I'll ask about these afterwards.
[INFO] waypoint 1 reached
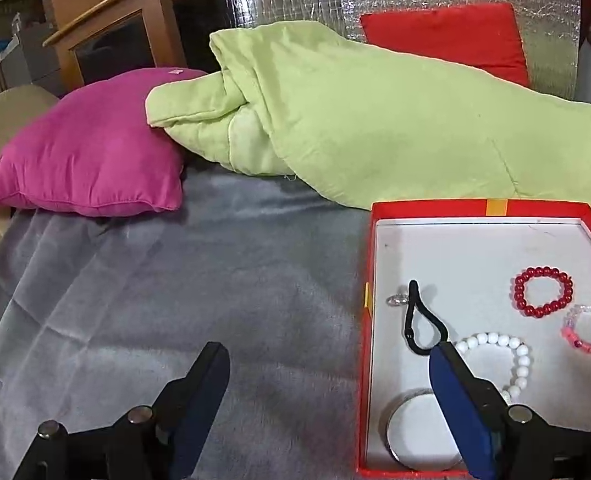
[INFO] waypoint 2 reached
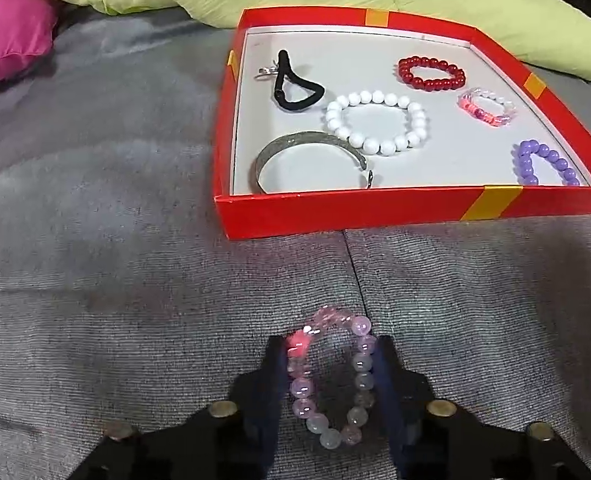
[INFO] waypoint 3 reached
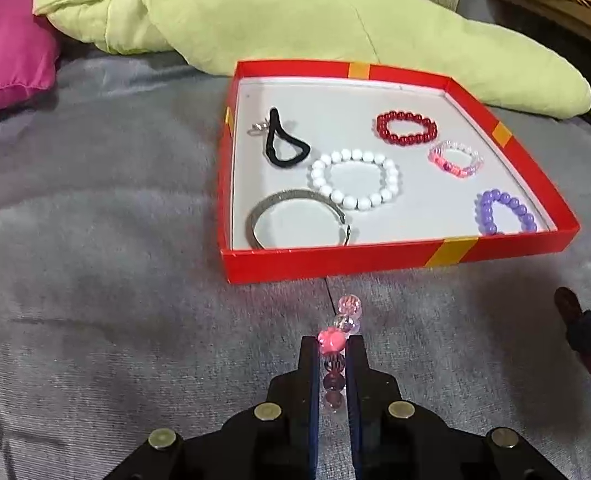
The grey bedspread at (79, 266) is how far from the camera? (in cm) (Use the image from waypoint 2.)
14.9 cm
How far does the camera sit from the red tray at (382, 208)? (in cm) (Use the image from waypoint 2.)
15.0 cm
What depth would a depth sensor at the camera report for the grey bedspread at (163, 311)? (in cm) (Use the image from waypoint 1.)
33.6 cm
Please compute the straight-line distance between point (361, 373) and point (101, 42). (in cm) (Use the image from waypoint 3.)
46.6 cm
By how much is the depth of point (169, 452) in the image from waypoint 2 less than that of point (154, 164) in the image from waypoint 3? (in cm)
19.6 cm
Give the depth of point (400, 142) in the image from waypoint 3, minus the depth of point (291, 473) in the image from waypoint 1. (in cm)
8.9 cm
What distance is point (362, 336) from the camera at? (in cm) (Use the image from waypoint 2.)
12.5 cm
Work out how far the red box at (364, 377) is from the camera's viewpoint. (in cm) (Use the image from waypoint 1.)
21.5 cm
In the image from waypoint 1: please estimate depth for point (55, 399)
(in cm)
26.6 cm
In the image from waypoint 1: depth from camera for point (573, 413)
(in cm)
15.5 cm
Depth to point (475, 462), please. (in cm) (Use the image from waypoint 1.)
6.3 cm
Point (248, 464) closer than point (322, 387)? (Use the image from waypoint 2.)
yes
